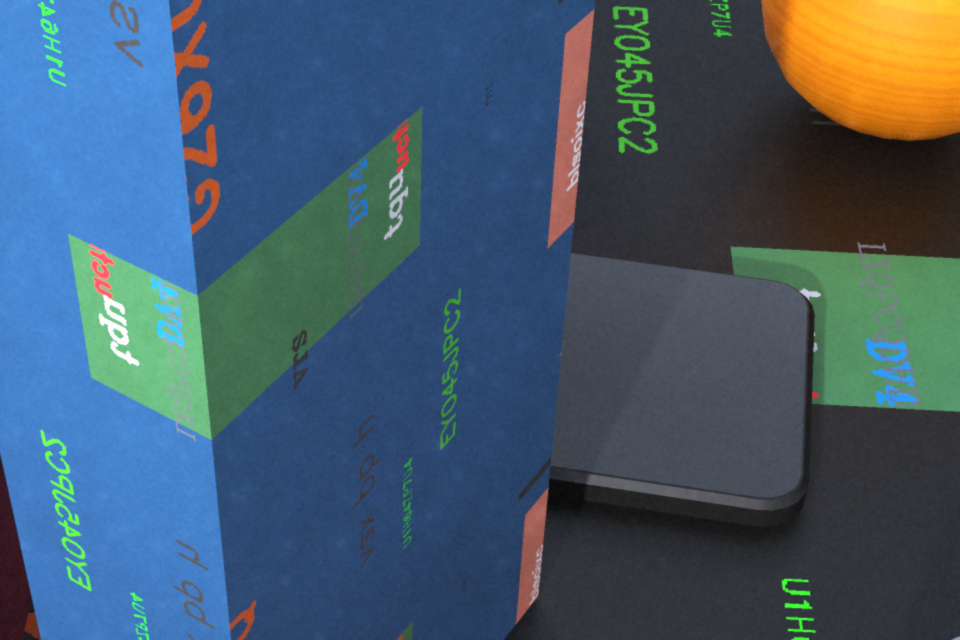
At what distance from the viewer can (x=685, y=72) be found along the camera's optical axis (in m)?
0.478

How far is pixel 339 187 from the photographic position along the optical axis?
20.1cm

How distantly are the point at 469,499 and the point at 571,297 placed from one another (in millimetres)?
119

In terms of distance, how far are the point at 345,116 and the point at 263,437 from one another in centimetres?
4.2

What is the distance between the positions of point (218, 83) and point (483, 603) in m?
0.159

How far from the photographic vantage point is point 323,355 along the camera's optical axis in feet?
0.702

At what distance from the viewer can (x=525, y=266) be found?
26.1cm

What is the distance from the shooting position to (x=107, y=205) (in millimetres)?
183

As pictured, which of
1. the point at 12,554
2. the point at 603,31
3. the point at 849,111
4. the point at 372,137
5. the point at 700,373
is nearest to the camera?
the point at 372,137

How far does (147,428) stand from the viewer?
204 mm

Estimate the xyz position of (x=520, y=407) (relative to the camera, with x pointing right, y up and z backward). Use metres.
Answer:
(0.007, -0.015, -0.284)

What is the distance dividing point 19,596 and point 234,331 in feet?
0.493

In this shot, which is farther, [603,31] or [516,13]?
[603,31]

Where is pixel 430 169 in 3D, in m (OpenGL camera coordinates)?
(-0.006, 0.020, -0.220)

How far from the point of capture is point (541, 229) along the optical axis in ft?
0.857

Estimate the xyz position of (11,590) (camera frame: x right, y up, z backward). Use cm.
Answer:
(-8.7, -5.0, -31.4)

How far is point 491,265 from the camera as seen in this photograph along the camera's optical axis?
25.0 centimetres

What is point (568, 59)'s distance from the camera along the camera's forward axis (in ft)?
0.803

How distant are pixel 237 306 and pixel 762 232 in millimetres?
255

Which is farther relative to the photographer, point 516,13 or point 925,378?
point 925,378

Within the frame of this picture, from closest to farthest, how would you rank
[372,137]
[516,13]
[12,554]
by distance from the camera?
[372,137], [516,13], [12,554]

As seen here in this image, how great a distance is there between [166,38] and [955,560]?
0.238 m

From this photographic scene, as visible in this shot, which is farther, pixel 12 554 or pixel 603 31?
pixel 603 31
